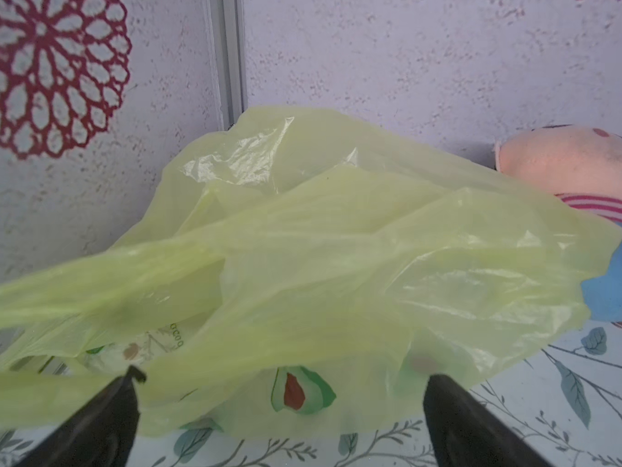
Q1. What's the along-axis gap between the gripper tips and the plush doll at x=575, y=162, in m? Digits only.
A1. 0.158

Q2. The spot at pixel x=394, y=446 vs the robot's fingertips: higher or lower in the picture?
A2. Lower

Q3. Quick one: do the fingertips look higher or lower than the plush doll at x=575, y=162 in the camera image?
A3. Lower

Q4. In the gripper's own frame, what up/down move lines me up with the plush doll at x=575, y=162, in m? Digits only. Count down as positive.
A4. -0.020

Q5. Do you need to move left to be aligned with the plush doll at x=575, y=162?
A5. No

